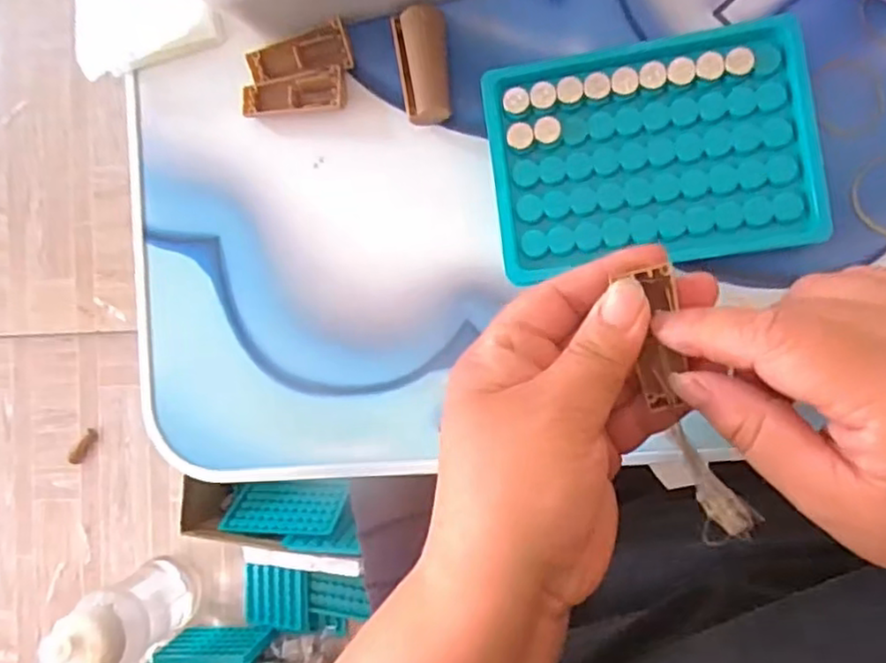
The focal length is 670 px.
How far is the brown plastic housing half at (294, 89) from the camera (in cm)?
32.0
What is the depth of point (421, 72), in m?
0.301
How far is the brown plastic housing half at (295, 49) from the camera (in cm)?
31.7
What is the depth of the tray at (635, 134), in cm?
29.0
